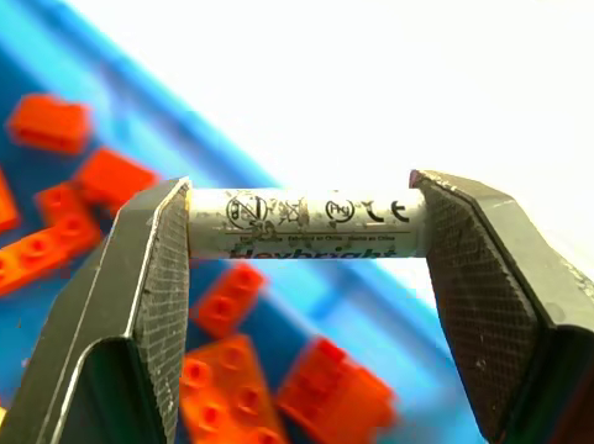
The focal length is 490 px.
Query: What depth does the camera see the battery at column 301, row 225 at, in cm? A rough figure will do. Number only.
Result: 9
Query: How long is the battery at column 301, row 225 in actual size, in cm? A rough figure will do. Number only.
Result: 5
